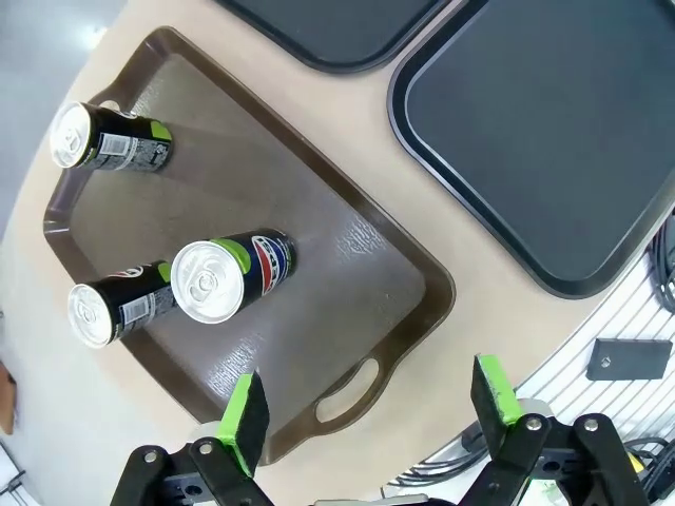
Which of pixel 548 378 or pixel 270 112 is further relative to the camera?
pixel 548 378

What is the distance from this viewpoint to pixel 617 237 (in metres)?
0.285

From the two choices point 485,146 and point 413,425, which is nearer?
point 485,146

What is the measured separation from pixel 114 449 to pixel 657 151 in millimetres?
754

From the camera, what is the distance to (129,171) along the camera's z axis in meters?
0.341

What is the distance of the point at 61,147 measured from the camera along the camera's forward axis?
22.2 cm

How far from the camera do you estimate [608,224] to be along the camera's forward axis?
0.933 feet

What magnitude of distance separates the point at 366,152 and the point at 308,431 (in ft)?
0.875

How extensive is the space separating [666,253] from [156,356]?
0.654 meters

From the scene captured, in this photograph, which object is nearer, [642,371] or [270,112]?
[270,112]

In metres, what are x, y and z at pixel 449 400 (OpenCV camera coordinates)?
(0.101, 0.123, 0.343)

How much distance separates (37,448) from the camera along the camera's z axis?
49.3 cm

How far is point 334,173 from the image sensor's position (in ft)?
1.016

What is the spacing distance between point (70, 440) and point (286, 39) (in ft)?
2.119

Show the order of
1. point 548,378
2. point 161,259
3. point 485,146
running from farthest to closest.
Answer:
point 548,378 > point 161,259 > point 485,146

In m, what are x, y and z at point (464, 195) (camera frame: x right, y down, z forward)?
(0.098, -0.063, 0.299)

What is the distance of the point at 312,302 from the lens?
33.9 cm

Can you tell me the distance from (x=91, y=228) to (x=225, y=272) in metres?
0.265

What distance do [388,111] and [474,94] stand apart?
0.075 metres

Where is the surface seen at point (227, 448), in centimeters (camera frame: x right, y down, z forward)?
(-3.3, 4.9, 9.6)

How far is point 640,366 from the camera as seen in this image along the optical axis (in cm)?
43.0

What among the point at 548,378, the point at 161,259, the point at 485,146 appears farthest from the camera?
the point at 548,378

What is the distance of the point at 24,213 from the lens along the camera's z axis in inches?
15.04
